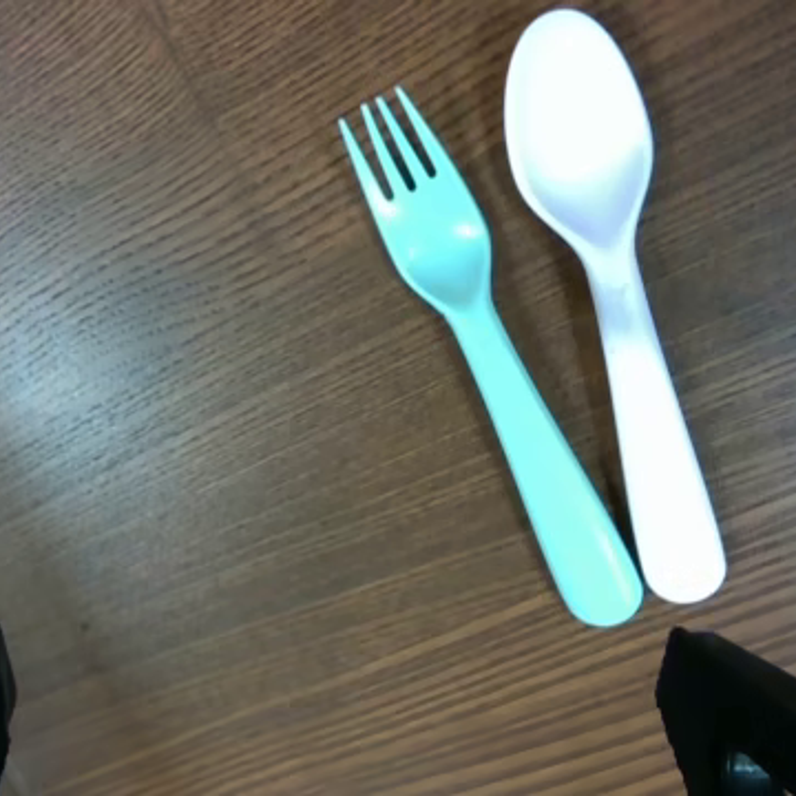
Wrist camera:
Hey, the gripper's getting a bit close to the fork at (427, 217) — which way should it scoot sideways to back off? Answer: left
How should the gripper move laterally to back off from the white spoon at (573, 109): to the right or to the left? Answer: left
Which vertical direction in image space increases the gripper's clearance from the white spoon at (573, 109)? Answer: down
